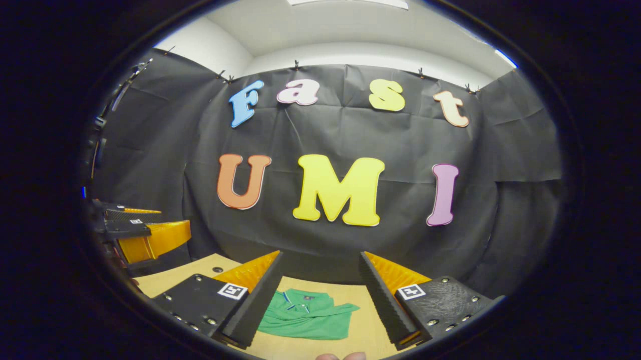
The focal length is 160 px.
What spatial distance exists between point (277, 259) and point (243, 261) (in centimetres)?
73.7

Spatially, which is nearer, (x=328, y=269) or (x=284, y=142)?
(x=328, y=269)

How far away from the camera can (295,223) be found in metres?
0.645

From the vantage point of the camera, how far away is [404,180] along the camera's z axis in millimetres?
602

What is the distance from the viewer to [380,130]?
66.2 cm

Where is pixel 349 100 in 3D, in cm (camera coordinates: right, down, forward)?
(14.5, -48.7, 71.0)

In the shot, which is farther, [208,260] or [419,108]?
[419,108]

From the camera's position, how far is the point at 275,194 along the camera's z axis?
0.676 m

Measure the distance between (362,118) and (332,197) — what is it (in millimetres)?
441

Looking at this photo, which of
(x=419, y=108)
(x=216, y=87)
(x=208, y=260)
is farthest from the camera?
(x=216, y=87)

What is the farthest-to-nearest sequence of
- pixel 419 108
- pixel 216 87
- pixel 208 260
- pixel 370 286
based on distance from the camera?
1. pixel 216 87
2. pixel 419 108
3. pixel 208 260
4. pixel 370 286

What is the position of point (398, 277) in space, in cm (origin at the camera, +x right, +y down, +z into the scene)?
(5.4, 7.5, 8.5)

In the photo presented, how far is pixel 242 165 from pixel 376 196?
0.640 metres

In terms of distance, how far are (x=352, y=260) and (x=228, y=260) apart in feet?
2.082

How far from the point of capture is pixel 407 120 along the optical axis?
0.648m

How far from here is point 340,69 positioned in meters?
0.763

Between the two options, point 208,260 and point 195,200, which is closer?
point 208,260

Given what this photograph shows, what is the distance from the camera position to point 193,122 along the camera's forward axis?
0.672 metres

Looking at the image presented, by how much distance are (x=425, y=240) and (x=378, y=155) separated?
47.9 cm

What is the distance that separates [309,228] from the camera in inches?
24.98

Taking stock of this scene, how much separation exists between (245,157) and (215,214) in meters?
0.377

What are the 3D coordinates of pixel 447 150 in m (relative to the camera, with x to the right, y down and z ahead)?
(0.613, -0.188, 0.584)

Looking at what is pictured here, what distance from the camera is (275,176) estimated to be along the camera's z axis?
689 millimetres
